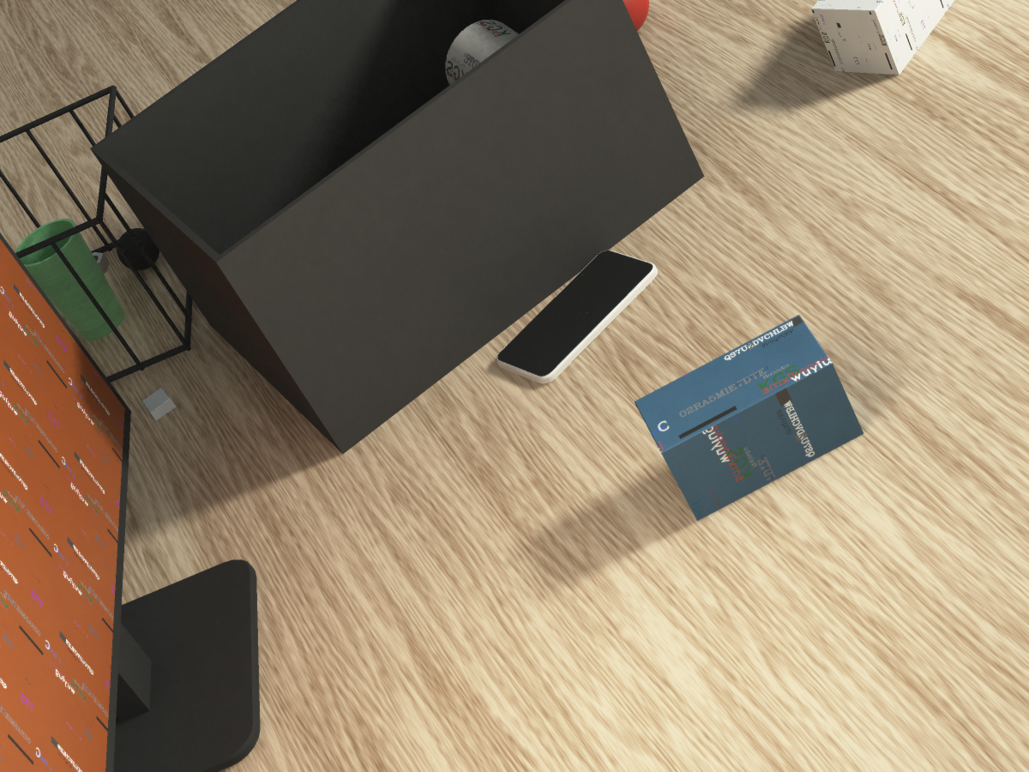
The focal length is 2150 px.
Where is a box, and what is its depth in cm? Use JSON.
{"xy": [749, 417], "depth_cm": 152.9}
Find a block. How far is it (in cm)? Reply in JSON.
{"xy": [159, 404], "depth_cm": 196.2}
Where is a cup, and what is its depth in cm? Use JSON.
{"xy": [67, 284], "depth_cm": 206.3}
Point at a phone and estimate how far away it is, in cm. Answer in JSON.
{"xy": [576, 316], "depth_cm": 179.9}
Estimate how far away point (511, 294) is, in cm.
183.1
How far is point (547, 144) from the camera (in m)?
1.790
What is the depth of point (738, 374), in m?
1.553
